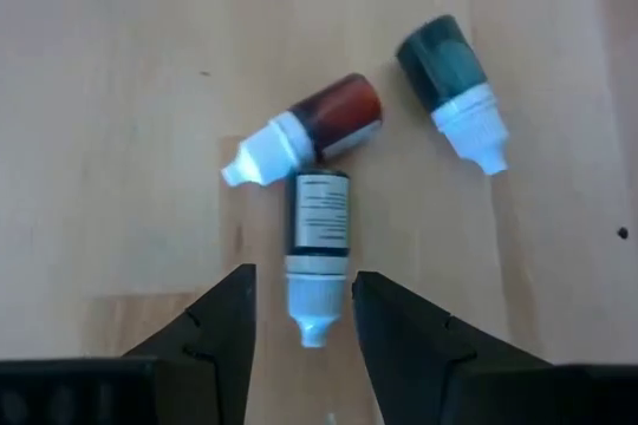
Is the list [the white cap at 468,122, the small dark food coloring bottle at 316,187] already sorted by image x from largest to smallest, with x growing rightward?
yes
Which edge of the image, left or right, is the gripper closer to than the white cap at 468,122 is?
left
